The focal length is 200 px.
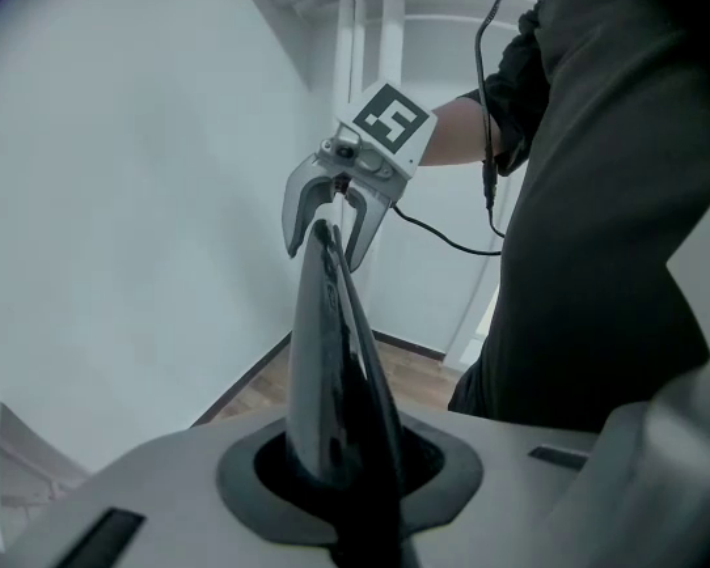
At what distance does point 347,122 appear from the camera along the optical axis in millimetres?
162

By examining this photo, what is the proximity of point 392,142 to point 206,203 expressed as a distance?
2.458ft

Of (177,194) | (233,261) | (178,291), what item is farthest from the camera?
(233,261)

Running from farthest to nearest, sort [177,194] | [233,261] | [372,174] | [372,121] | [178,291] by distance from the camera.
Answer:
[233,261] → [178,291] → [177,194] → [372,174] → [372,121]

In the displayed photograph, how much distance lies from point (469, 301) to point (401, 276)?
0.417 metres

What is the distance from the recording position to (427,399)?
103.8cm

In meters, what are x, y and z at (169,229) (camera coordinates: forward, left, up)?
(0.503, 0.614, 0.198)

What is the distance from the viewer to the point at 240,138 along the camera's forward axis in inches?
25.25

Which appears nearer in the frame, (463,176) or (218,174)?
(218,174)

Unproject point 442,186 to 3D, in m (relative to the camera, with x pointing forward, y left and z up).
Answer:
(0.868, -0.415, 0.470)

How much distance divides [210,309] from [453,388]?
1453 mm

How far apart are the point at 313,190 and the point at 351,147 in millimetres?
64

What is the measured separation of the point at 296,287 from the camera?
4.203ft

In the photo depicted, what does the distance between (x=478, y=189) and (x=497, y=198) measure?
9.9 centimetres

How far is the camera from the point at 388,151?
0.171 metres

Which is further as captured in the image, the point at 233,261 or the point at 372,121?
the point at 233,261

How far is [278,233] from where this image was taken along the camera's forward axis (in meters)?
1.011

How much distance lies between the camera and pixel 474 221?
879 millimetres

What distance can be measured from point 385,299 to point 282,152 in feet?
3.300

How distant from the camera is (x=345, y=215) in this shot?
88.8cm

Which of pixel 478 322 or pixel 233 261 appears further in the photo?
pixel 478 322

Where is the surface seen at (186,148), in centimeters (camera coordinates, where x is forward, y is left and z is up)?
(47.0, 55.1, 47.3)

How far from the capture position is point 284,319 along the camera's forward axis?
1238 millimetres
